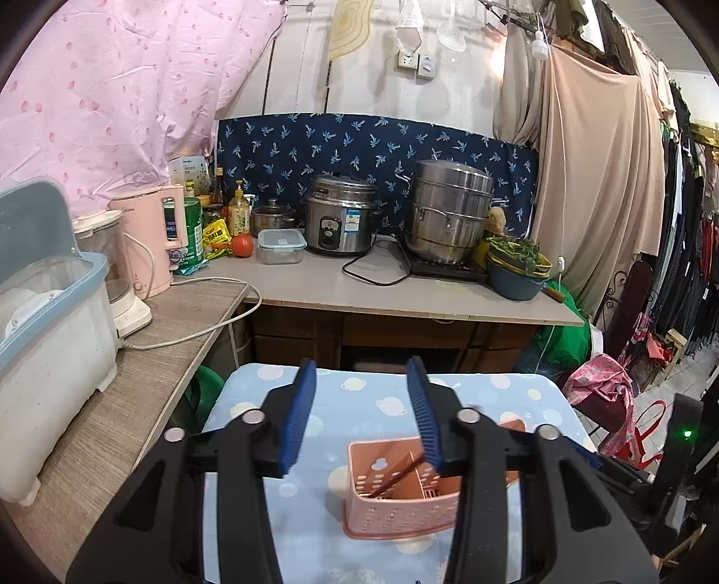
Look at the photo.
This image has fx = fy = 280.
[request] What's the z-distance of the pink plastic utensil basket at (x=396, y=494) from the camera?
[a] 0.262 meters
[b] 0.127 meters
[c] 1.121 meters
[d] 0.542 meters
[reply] a
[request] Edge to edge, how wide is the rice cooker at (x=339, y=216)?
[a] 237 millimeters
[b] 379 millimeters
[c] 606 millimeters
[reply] a
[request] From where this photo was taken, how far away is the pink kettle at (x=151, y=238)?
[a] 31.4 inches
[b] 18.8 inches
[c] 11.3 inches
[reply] b
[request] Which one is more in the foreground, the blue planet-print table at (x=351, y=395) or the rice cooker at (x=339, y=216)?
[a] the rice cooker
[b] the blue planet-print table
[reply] b
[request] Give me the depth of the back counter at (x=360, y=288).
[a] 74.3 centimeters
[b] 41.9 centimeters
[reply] a
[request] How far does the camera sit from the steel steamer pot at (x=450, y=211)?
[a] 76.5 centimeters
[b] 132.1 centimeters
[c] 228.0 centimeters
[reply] a
